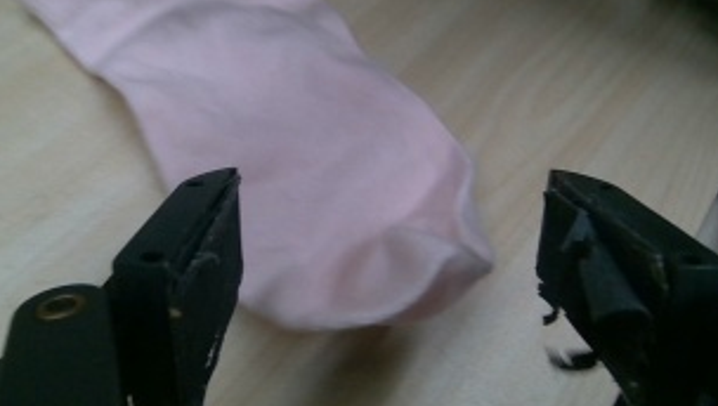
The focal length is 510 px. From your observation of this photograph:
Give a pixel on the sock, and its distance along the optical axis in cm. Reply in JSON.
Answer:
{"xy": [282, 133], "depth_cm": 15.3}

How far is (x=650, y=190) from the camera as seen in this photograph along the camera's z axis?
0.566ft

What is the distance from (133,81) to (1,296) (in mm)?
68

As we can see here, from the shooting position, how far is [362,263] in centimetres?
13.9

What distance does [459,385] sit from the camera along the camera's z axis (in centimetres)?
13.4

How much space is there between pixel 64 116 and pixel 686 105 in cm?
21.4

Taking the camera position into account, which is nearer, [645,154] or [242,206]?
[242,206]

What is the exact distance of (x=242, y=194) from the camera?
0.142m

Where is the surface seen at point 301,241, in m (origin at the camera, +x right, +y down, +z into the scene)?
(-0.016, 0.011, 0.140)

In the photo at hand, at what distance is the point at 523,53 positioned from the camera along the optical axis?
0.613 ft

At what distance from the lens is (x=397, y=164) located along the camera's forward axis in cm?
15.6

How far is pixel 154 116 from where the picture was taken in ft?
0.482

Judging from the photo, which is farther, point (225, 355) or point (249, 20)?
point (249, 20)

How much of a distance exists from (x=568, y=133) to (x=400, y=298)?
8.9cm

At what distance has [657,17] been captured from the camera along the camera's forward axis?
210mm

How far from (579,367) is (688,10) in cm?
16.7

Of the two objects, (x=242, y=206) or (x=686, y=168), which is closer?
(x=242, y=206)

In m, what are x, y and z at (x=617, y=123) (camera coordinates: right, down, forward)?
(0.091, -0.028, 0.182)
